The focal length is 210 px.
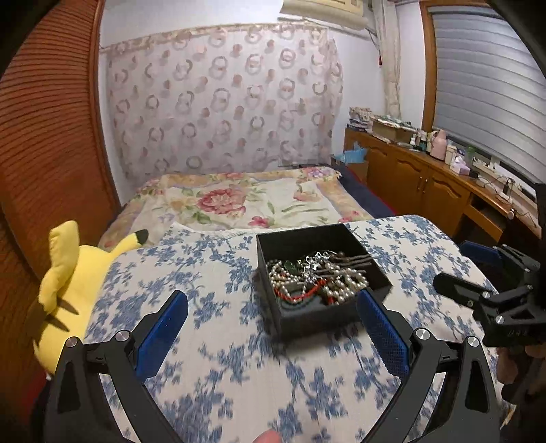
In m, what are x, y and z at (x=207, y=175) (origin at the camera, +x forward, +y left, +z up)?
(1.323, 0.436, 0.379)

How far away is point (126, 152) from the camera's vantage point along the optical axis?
5.226 feet

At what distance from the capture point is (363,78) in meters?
1.673

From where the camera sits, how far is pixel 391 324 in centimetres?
7.2

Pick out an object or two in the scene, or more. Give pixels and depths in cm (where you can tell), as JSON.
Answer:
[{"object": "open black box", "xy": [355, 245], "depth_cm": 26.7}, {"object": "long wooden cabinet", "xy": [427, 181], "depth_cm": 115.4}, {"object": "plush", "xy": [68, 290]}, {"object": "blue-flowered cloth", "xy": [212, 368], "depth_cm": 17.8}]

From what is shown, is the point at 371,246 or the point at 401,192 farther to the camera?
the point at 401,192

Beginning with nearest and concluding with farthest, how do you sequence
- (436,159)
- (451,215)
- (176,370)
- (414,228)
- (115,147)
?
(176,370) → (414,228) → (451,215) → (436,159) → (115,147)

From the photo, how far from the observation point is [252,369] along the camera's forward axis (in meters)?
0.180

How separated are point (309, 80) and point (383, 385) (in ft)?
7.235

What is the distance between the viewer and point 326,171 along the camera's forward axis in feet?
4.536

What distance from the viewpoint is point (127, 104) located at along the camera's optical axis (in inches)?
52.53

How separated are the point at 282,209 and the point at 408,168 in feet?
3.612

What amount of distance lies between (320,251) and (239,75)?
1912 mm

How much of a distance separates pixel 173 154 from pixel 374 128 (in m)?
1.907

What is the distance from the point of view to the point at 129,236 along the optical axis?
53.2cm

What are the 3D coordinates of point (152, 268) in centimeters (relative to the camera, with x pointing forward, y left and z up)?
(29.3, 19.3, -5.8)

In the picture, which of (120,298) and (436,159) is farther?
(436,159)

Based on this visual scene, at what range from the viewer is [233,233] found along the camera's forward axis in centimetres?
79.1
